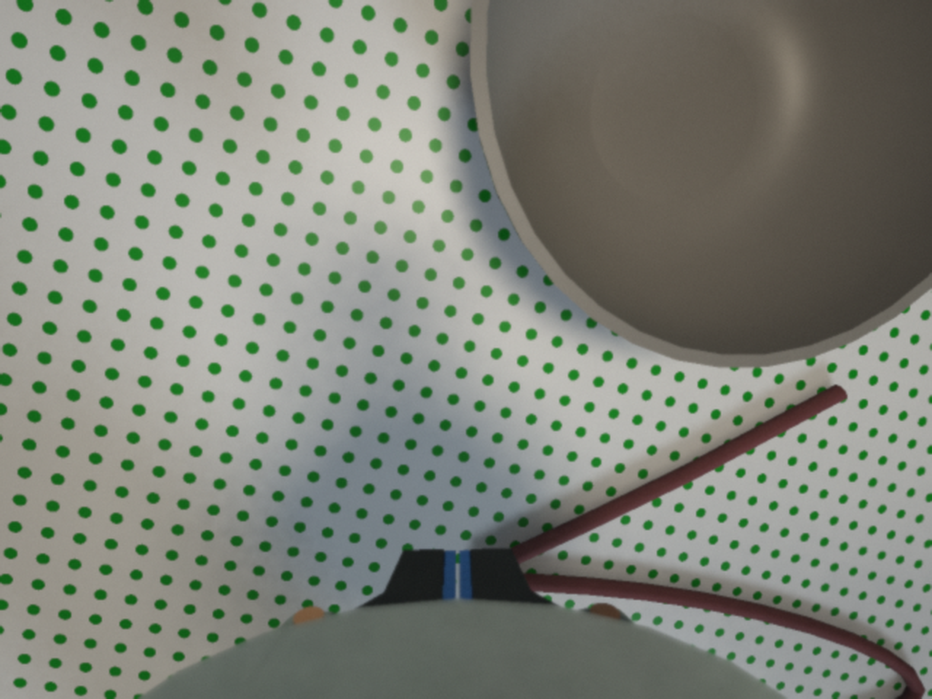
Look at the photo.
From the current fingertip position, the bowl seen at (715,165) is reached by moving 7.4 centimeters right, 8.8 centimeters up and 5.7 centimeters forward.
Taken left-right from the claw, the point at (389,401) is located 2.0 centimeters left.
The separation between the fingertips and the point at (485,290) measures 7.7 centimeters.
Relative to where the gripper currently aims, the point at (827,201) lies 10.1 centimeters right and 7.7 centimeters up.
